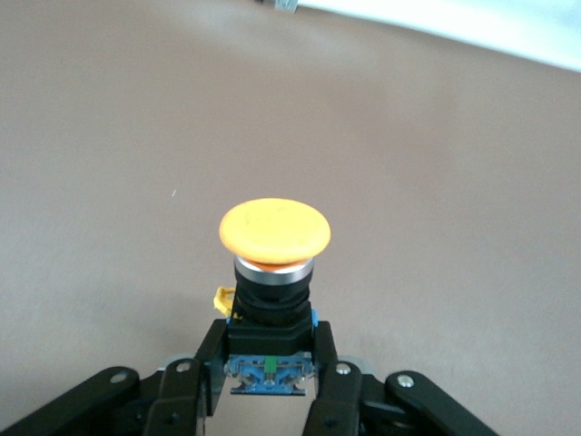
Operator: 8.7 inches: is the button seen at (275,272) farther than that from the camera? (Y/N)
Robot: N
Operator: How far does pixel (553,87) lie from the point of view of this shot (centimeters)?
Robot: 41.8 centimeters
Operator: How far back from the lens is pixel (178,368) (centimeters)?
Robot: 11.7 centimeters
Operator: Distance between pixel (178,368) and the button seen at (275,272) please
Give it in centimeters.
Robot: 4.5 centimeters
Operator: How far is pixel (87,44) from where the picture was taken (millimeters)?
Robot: 353 millimeters
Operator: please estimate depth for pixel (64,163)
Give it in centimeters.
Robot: 30.0 centimeters
